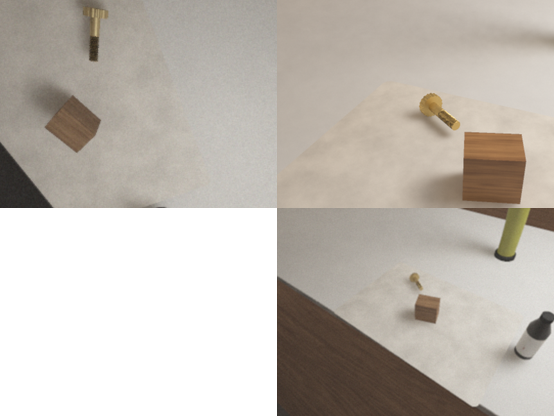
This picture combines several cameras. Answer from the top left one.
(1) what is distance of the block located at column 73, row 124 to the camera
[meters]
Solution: about 0.434 m
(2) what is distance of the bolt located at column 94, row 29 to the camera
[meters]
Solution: about 0.428 m
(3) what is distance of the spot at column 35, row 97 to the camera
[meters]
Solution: about 0.494 m
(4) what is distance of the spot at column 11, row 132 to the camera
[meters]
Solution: about 0.517 m
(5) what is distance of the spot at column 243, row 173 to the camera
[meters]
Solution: about 0.538 m
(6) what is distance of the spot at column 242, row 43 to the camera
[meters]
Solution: about 0.455 m
